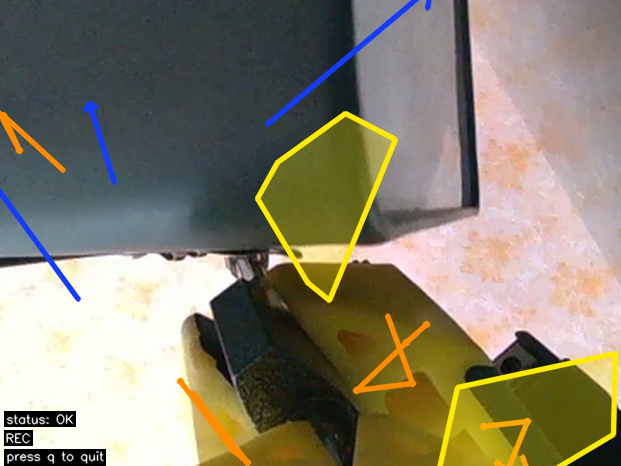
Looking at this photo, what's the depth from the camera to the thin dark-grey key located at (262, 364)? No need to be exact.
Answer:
10 cm
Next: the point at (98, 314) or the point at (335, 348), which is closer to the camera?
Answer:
the point at (335, 348)
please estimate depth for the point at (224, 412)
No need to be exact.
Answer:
11 cm
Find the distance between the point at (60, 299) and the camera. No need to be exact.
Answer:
79 cm
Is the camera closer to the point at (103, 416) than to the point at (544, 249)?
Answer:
no
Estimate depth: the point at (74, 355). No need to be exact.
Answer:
80 cm
